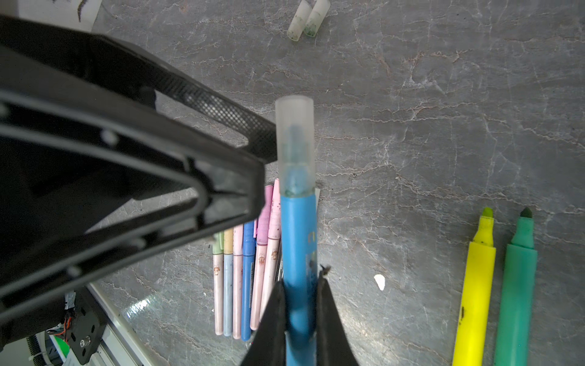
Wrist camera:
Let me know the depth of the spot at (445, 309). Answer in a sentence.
The z-distance from the camera to the spot at (445, 309) is 0.162 meters.
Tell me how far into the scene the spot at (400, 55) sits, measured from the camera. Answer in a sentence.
Along the camera's viewing axis, the spot at (400, 55) is 0.199 meters out.
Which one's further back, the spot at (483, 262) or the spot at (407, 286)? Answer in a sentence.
Ranking the spot at (483, 262) and the spot at (407, 286) by depth, the farther comes out as the spot at (407, 286).
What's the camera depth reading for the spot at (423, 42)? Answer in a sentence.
The spot at (423, 42) lies at roughly 0.192 meters from the camera.
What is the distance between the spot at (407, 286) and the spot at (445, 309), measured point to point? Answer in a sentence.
The spot at (407, 286) and the spot at (445, 309) sit about 0.029 meters from each other.
